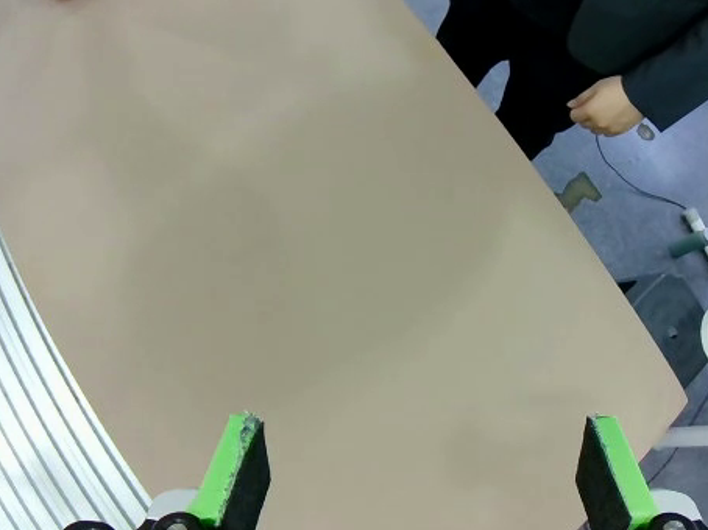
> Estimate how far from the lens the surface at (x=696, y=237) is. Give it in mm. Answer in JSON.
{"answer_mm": 1699}
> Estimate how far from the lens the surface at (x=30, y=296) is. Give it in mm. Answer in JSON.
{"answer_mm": 539}
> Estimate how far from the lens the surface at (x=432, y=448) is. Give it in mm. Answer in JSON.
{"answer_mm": 582}
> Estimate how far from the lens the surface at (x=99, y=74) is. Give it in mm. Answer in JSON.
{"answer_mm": 617}
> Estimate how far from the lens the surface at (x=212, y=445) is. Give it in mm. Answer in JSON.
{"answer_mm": 540}
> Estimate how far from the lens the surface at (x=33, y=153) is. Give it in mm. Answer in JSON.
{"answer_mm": 577}
